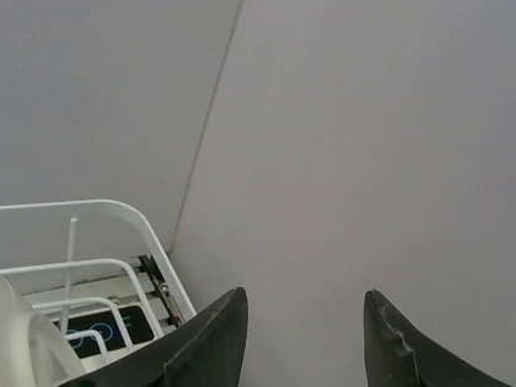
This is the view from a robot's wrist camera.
Relative to the hand, does the dish rack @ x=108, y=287 fall on the left or right? Answer: left
please estimate depth for the dish rack
Answer in metres. Answer: 0.359 m
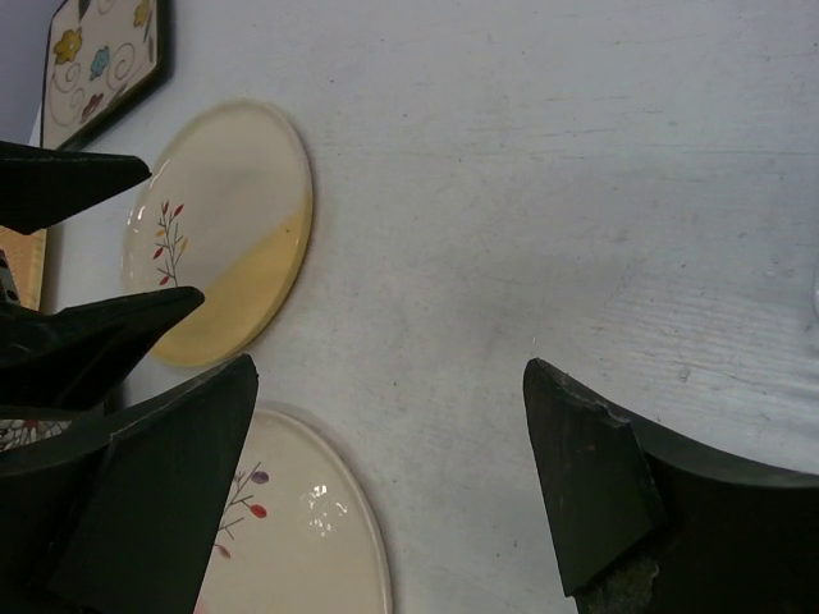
Relative to the hand, does the flowered plate @ x=223, y=214 fall on the left or right? Answer: left
please estimate depth for the flowered plate @ x=223, y=214
Answer in metres. Answer: 0.388 m
